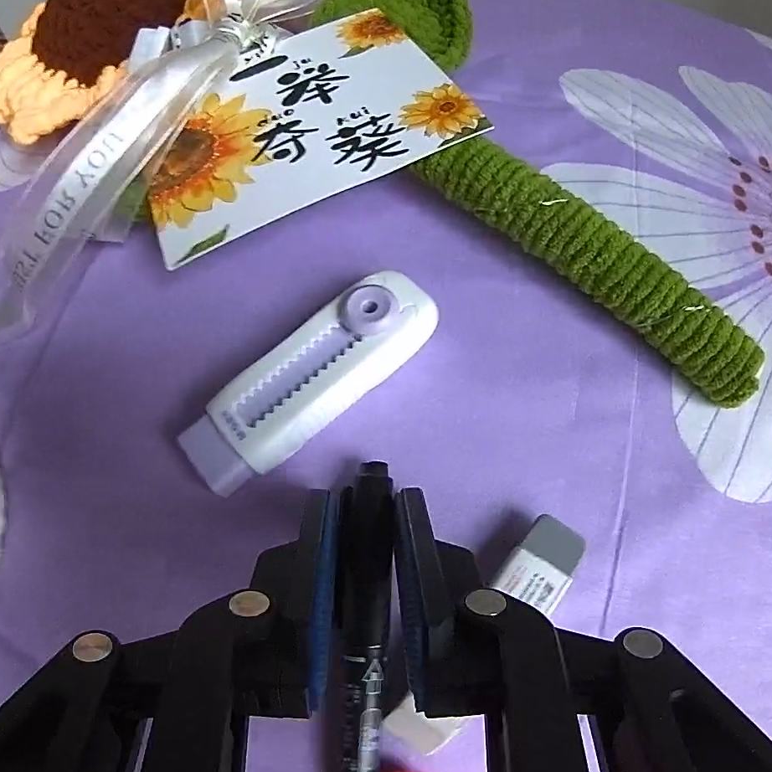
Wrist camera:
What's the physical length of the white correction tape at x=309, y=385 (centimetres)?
7.6 cm
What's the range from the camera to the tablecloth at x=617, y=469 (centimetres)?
12.4 cm
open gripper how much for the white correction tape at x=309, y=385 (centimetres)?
2.5 cm
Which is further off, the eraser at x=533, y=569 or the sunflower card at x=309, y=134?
the sunflower card
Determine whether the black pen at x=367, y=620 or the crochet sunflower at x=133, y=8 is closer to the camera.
the black pen
